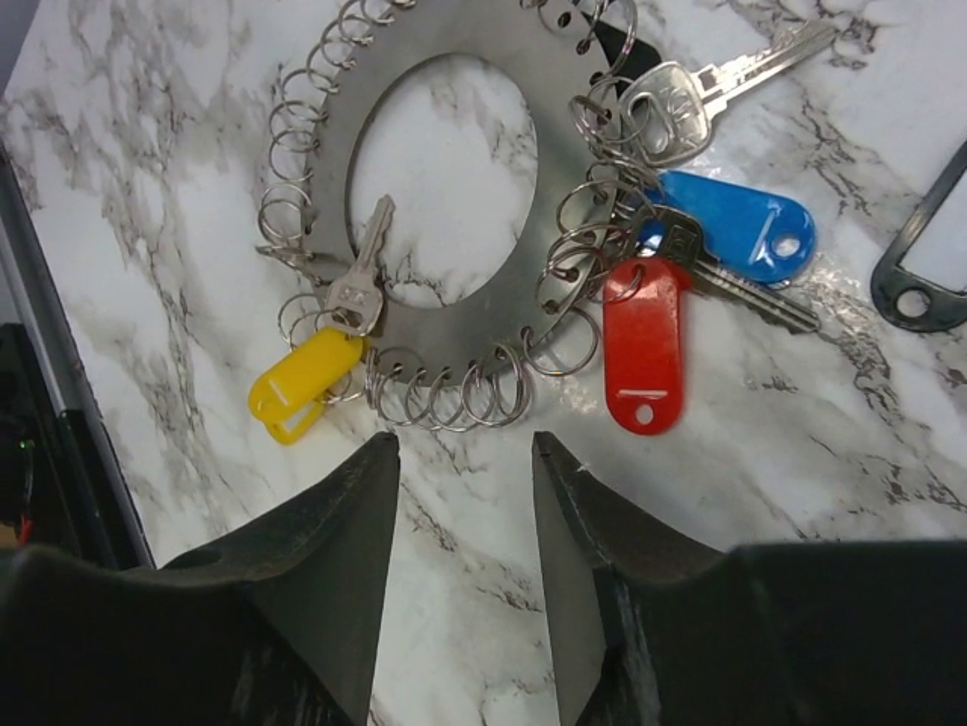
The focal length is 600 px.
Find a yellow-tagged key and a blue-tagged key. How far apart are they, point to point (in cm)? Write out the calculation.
Yellow-tagged key: at (283, 394), depth ~ 21.6 cm
Blue-tagged key: at (760, 233), depth ~ 14.8 cm
Difference across the image ~ 15.0 cm
Depth difference = 21.6 - 14.8 = 6.8 cm
Distance = sqrt(difference across the image**2 + depth difference**2) = sqrt(15.0**2 + 6.8**2) = 16.5 cm
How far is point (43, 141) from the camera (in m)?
0.390
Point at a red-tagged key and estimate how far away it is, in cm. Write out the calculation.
Pixel: (642, 288)
Edge pixels: (639, 433), (647, 259)
Size in the image = sqrt((647 - 639)**2 + (433 - 259)**2) = 174 px
Real size ~ 4.8 cm
Depth = focal length * real size / size in the image = 600 * 4.8 / 174 = 16.6 cm
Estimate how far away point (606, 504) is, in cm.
9.5
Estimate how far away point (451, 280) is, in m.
0.207
